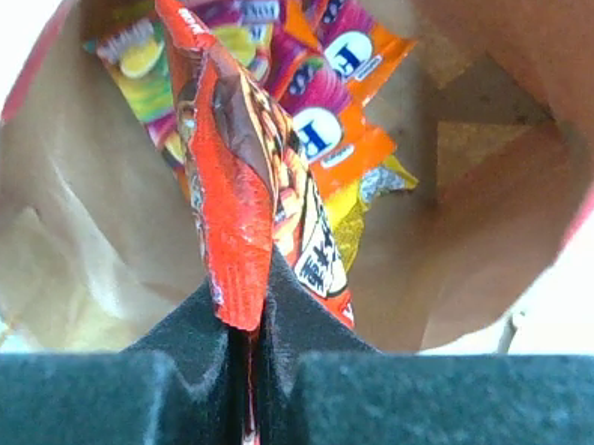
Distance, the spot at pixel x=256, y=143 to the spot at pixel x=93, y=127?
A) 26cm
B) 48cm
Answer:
A
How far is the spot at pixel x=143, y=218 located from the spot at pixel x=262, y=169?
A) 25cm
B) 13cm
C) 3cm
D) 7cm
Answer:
A
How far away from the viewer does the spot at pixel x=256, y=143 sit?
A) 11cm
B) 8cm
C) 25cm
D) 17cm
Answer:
A
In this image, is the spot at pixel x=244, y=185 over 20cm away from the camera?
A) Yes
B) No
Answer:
B
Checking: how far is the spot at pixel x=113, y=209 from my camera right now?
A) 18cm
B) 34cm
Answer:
B
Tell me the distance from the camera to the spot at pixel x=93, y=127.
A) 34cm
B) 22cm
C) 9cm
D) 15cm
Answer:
A
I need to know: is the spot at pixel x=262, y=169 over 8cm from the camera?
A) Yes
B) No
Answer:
A
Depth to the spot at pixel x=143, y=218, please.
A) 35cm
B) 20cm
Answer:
A
